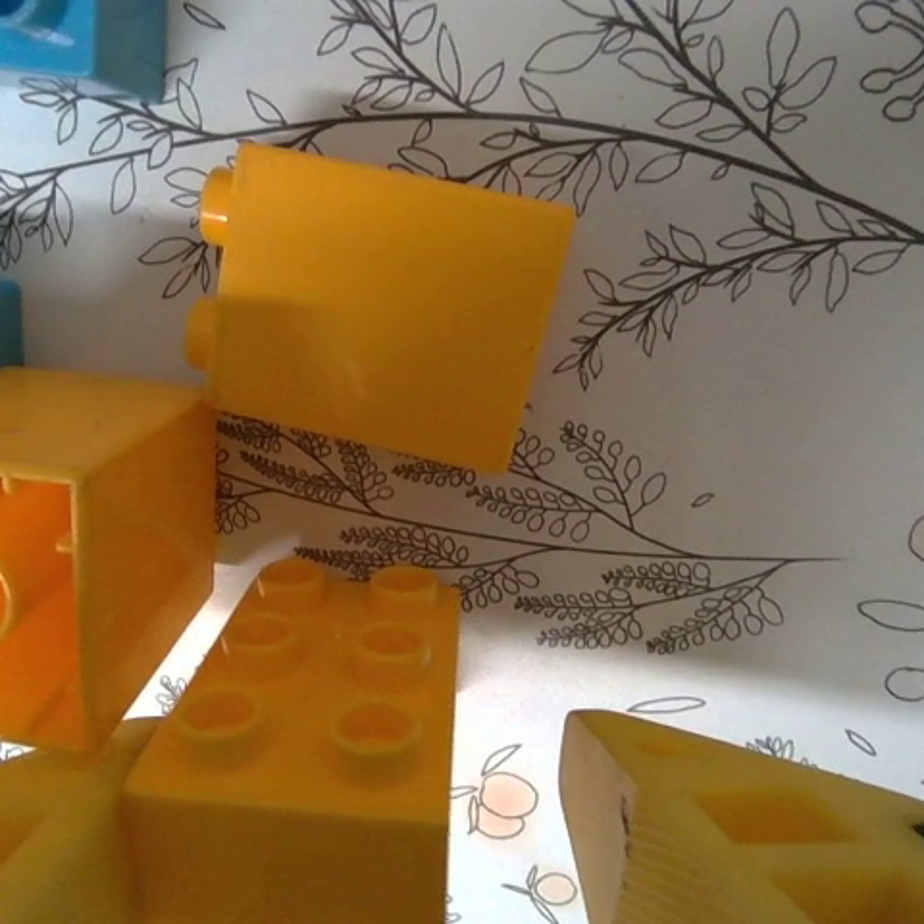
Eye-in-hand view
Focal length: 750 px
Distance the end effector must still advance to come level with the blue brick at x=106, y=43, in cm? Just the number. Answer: 2.4
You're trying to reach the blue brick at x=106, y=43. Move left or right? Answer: left
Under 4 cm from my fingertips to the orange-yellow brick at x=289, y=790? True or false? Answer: true
